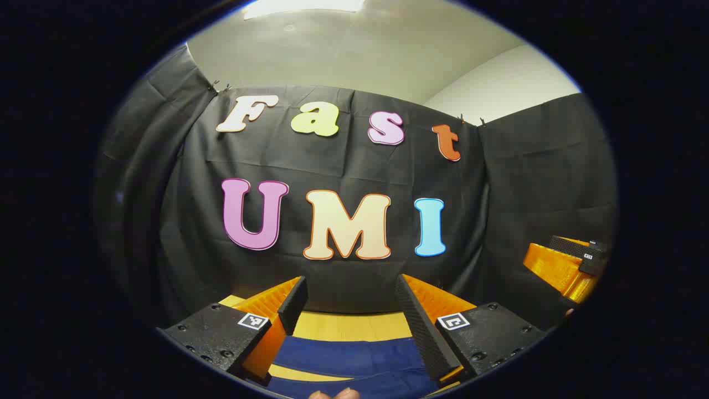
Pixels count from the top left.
Distance of the spot at (x=335, y=300) from the lens? Use centimetres. Just the number.
69.0
Which sits in front relative to the camera, the spot at (x=456, y=264) or the spot at (x=334, y=77)?
spot at (x=456, y=264)
Based on this photo, what's the distance between the spot at (x=335, y=300) and the spot at (x=419, y=102)? Use centimetres. Just the number.
245.9
I need to know which is nearer the camera, the spot at (x=395, y=105) or the spot at (x=419, y=102).
spot at (x=395, y=105)
